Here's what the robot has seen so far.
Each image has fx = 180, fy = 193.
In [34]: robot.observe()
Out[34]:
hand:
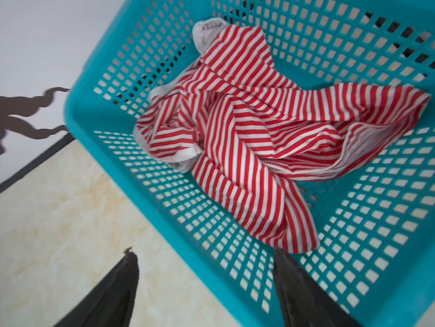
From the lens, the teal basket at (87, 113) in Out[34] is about 0.219 m away.
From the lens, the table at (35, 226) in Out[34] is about 0.333 m away.
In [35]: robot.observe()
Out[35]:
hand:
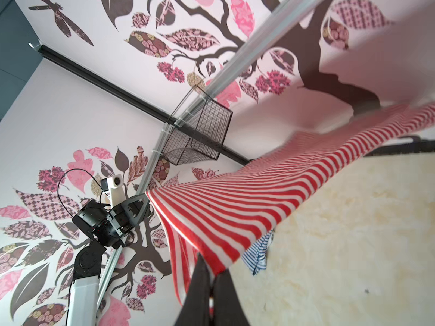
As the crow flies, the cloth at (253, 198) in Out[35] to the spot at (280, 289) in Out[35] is 0.555 m.
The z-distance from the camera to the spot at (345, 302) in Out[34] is 0.141 m.
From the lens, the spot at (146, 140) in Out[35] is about 0.778 m away.
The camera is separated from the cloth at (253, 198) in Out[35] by 0.135 m.
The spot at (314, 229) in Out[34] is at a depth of 0.198 m.
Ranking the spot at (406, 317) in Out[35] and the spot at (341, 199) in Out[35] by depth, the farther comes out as the spot at (341, 199) in Out[35].
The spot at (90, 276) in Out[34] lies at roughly 0.292 m from the camera.
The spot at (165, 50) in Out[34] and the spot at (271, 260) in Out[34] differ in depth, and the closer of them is the spot at (271, 260) in Out[34].
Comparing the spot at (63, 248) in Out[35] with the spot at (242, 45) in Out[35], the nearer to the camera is the spot at (242, 45) in Out[35].
